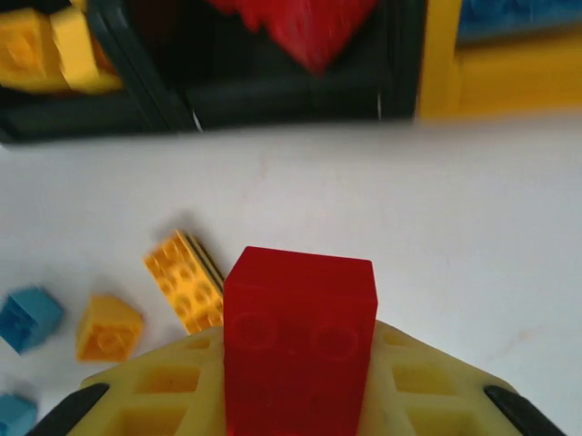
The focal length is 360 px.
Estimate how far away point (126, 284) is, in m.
0.242
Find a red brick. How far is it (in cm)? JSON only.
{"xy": [300, 331], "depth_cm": 7.3}
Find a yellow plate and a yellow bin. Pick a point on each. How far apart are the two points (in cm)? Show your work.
Yellow plate: at (186, 277), depth ~ 20.6 cm
Yellow bin: at (509, 82), depth ~ 13.9 cm
Offset in the image plane ~ 17.0 cm
Depth offset = 20.6 - 13.9 = 6.7 cm
Straight-line distance = sqrt(offset in the image plane**2 + depth offset**2) = sqrt(17.0**2 + 6.7**2) = 18.3 cm
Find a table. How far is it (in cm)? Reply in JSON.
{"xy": [473, 236], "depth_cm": 18.5}
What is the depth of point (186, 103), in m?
0.171
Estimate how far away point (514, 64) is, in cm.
13.5
